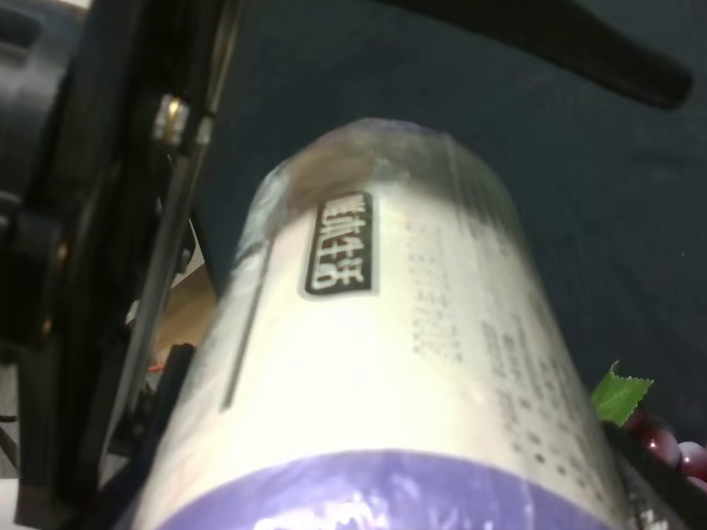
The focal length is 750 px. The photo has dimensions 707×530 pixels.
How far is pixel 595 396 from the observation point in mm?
324

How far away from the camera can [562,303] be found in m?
0.39

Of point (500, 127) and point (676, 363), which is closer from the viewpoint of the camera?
point (676, 363)

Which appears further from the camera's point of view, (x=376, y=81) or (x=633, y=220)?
(x=376, y=81)

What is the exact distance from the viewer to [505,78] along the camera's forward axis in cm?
42.5

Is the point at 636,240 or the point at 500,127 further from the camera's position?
the point at 500,127

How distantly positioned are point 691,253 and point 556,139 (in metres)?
0.09

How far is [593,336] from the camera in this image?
1.247 feet

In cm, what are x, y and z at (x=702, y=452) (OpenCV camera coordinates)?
(14.7, 7.9, 32.1)

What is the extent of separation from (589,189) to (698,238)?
59 mm

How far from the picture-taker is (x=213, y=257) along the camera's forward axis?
49.9cm

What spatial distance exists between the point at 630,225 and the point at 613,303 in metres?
0.04

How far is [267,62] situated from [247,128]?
0.05 meters

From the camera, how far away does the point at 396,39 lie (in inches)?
18.16

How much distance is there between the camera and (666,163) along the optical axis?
1.250ft

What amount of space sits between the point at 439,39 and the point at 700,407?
247 mm

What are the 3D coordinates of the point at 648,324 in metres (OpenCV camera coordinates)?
(0.143, 0.029, 0.369)

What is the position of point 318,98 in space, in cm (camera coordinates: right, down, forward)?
(-2.2, -10.5, 47.8)

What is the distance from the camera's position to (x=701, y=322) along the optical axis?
0.36 meters

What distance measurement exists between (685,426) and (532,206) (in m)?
0.13

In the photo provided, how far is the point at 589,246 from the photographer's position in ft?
1.28
